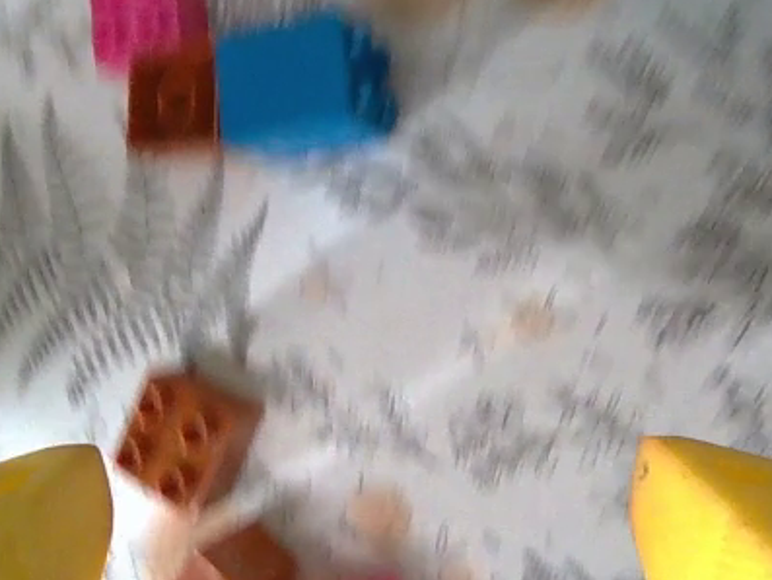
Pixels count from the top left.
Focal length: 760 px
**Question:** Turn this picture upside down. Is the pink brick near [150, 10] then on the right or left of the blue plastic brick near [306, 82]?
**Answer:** right

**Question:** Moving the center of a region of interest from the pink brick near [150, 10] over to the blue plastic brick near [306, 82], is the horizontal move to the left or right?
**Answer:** right

